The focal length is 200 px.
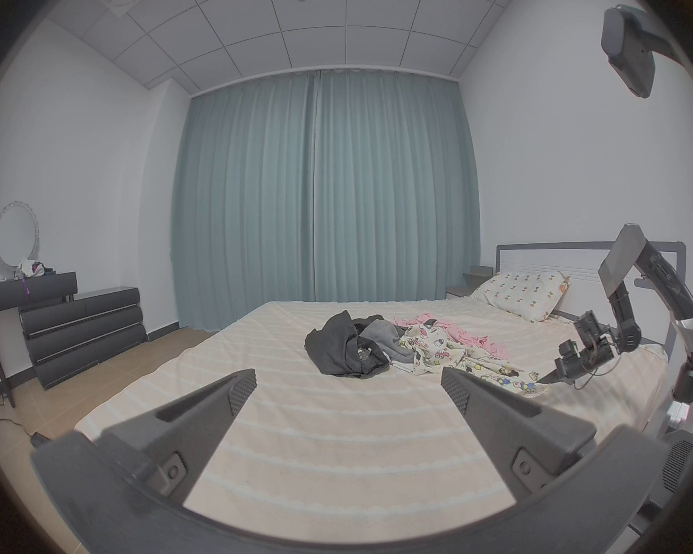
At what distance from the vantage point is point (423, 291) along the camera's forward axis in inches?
72.53

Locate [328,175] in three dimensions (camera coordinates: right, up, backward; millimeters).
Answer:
(-165, 945, -1713)

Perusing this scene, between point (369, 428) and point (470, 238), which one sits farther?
point (470, 238)

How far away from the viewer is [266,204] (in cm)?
174.0

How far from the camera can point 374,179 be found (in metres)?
1.72

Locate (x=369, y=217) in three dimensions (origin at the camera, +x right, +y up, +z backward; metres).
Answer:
(0.205, 0.539, -1.760)

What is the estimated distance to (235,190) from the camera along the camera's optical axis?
5.648 ft

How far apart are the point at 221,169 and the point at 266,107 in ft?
2.73

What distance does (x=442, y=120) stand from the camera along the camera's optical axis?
5.366ft

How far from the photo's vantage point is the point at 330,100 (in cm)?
161.8

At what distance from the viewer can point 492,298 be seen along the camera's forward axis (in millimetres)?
1174

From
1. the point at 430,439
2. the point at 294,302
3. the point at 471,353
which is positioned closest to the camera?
the point at 430,439

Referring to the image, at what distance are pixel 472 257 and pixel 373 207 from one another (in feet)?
3.80

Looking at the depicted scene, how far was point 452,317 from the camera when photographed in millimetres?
1011

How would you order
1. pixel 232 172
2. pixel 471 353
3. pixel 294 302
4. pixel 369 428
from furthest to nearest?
pixel 232 172, pixel 294 302, pixel 471 353, pixel 369 428

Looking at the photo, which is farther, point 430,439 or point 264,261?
point 264,261

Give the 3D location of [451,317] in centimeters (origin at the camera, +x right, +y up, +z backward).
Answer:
(59.3, -22.9, -103.0)

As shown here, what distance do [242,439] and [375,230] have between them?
171.8 cm

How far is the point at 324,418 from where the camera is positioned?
38.3cm

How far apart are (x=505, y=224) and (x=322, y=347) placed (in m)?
1.77

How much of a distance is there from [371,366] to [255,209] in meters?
1.76

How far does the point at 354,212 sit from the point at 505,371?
161.6 centimetres

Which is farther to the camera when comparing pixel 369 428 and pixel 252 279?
pixel 252 279
